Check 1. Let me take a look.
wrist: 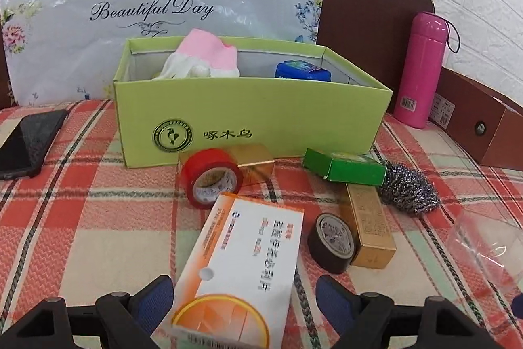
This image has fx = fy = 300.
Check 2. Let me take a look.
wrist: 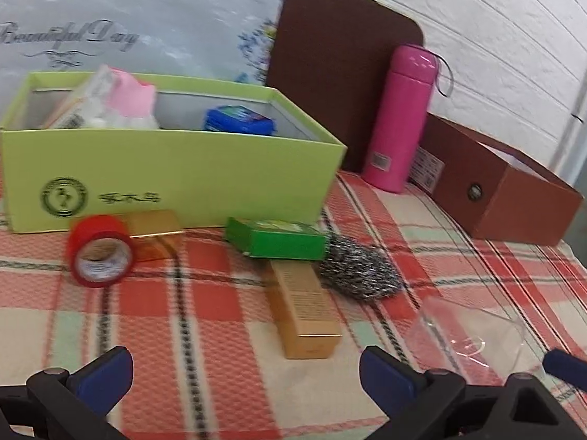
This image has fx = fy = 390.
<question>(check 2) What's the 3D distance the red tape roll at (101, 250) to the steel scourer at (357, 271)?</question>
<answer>Approximately 184 mm</answer>
